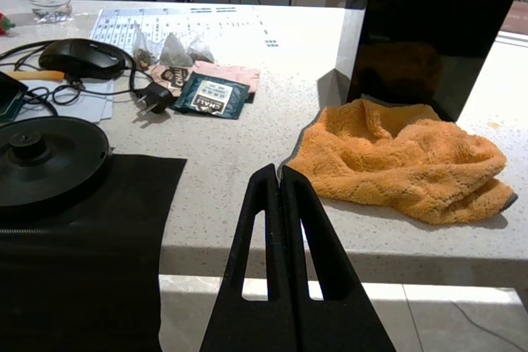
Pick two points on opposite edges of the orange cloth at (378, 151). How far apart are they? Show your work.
Physical size ≈ 18.7 cm
Opposite edges: (302, 133), (507, 184)
Apparent size = √((507 − 302)² + (184 − 133)²) = 211 px
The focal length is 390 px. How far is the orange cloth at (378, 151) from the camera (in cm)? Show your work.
Depth = focal length × physical size / apparent size = 390 × 18.7 / 211 = 34.6 cm
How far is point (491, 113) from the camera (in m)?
0.475
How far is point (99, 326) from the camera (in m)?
0.336
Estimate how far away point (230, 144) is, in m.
0.410
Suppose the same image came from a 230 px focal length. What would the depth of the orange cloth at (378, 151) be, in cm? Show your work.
Depth = focal length × physical size / apparent size = 230 × 18.7 / 211 = 20.4 cm
